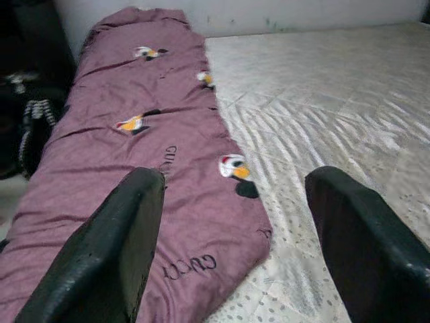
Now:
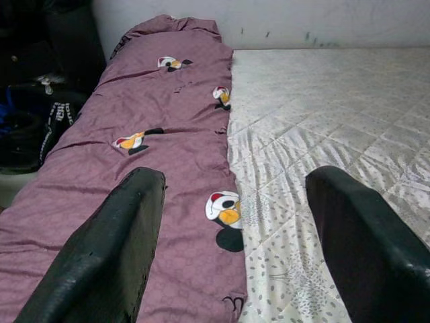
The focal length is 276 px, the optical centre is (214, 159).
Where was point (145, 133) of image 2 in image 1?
[144, 115]
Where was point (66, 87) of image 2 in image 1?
[40, 83]
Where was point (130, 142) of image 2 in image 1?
[130, 124]
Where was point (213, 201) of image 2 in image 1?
[223, 163]
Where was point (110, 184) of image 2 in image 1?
[124, 160]
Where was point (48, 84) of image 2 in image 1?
[19, 82]
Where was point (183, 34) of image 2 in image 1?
[154, 25]
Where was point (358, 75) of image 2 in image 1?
[318, 52]
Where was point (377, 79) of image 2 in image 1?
[334, 55]
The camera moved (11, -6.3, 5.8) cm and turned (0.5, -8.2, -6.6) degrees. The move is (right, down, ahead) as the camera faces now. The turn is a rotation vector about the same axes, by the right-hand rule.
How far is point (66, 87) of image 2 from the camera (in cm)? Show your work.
Same point in image 1: (40, 83)
Lens distortion: small
Without the rotation = (40, 83) rotated by (-0.5, 8.2, 6.6) degrees = (100, 75)
Disparity in x = 100 - 66 = 34 px
Pixels from centre = 100 - 214 = -114 px
Depth = (focal length · move right - pixels from centre · move ahead) / disparity = (276 · 11 - (-114) · 5.8) / 34 = (3036 - (-661.2)) / 34 = 3697.2 / 34 = 108.7 cm
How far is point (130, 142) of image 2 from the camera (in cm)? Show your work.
Same point in image 1: (130, 124)
Lens distortion: small
Without the rotation = (130, 124) rotated by (-0.5, 8.2, 6.6) degrees = (176, 121)
Disparity in x = 176 - 130 = 46 px
Pixels from centre = 176 - 214 = -38 px
Depth = (focal length · move right - pixels from centre · move ahead) / disparity = (276 · 11 - (-38) · 5.8) / 46 = (3036 - (-220.4)) / 46 = 3256.4 / 46 = 70.8 cm
